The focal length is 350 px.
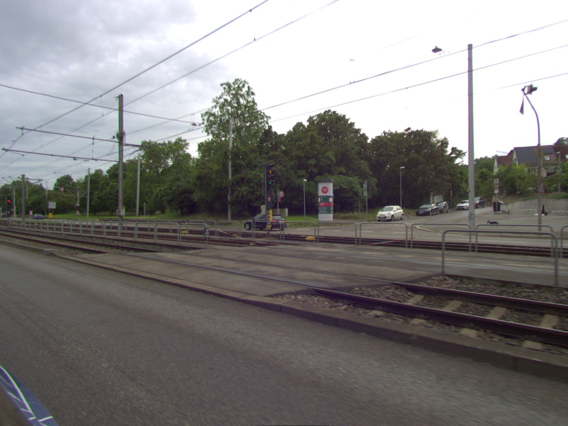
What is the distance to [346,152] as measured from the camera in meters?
47.3

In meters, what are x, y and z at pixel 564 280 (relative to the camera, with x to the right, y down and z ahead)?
(5.31, 1.24, 6.51)

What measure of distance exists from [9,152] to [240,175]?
1971 cm

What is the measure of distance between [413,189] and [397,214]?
20343 mm

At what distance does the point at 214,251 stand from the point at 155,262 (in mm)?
2487

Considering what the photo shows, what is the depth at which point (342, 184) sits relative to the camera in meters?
40.4

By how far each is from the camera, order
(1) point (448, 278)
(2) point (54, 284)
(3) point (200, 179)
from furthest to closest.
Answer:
(3) point (200, 179)
(2) point (54, 284)
(1) point (448, 278)

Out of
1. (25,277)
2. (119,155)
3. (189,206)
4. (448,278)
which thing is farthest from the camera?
(189,206)

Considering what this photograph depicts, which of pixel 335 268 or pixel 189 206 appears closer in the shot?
pixel 335 268

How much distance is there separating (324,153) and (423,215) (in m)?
14.6

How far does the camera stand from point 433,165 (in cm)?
5278

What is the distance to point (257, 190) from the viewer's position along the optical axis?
37.3 metres

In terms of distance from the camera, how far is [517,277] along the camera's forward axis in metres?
6.80

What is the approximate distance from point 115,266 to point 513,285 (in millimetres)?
9920

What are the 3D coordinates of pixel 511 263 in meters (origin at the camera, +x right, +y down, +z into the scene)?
(5.93, 1.27, 9.00)

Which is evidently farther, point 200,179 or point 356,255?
point 200,179

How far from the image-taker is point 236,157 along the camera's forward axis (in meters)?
39.5

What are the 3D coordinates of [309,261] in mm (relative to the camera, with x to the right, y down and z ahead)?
(727, 1319, 9944)

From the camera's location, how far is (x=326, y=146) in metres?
50.6

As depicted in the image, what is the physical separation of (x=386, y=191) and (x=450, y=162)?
14059 mm

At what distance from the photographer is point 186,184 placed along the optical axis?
48690 mm

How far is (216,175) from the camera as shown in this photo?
40.7 meters
